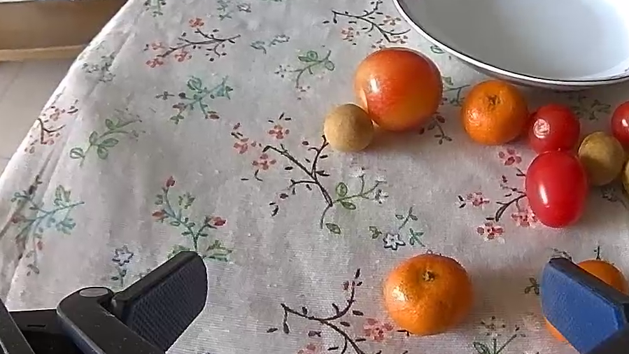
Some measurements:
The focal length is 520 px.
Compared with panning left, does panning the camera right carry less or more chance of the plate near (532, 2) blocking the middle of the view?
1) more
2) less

1)

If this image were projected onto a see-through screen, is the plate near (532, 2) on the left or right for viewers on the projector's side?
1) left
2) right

2)

